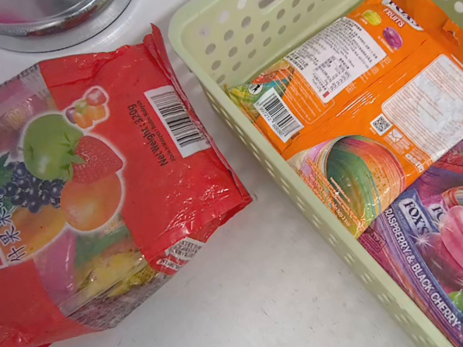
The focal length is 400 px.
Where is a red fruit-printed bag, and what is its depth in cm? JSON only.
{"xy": [70, 187], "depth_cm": 22.8}
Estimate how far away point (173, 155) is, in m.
0.236
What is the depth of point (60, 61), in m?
0.247
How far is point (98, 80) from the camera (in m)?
0.246
